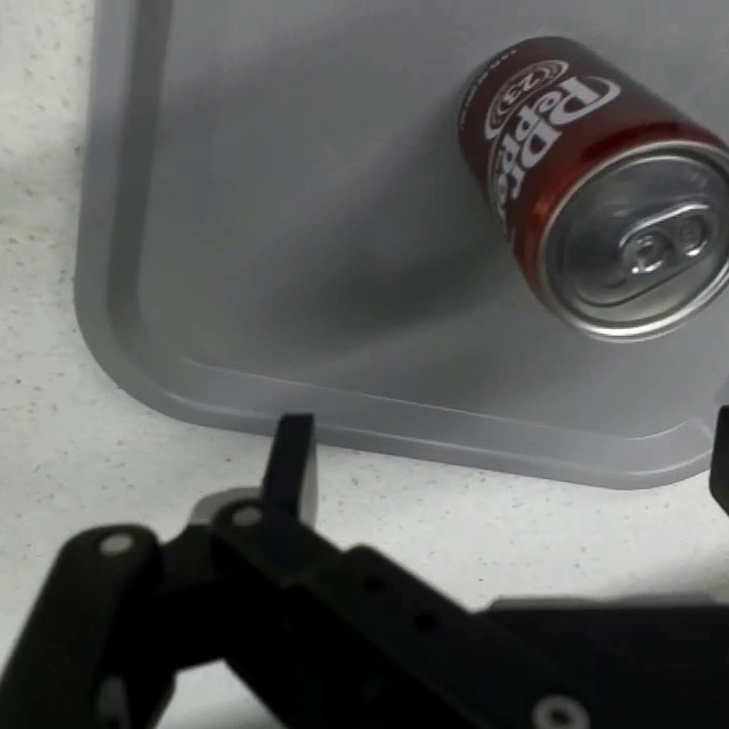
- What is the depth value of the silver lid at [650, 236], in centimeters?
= 18
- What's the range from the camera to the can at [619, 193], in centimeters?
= 17
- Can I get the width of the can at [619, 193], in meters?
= 0.06
